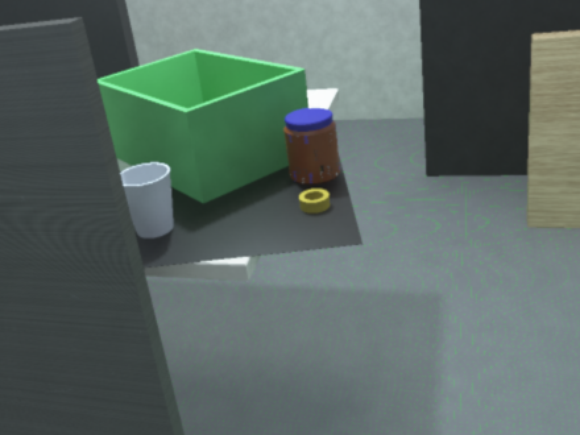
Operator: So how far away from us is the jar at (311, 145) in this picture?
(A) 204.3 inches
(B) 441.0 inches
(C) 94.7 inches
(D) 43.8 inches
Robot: (D) 43.8 inches
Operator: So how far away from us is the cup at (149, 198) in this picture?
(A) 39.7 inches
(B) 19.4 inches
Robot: (A) 39.7 inches
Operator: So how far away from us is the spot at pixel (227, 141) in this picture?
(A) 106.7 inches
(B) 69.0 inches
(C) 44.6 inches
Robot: (C) 44.6 inches
